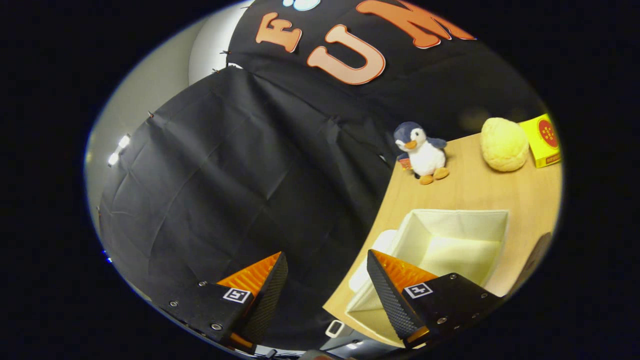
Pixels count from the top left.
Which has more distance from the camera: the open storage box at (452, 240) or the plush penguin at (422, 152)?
The plush penguin.
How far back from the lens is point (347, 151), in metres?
Close to 0.936 m.
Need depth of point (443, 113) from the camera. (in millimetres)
Around 468 mm.
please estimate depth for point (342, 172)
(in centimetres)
96.8 cm or so.
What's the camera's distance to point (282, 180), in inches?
Roughly 32.2 in.
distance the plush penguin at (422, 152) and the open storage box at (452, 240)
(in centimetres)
Somewhere around 31.3 cm.
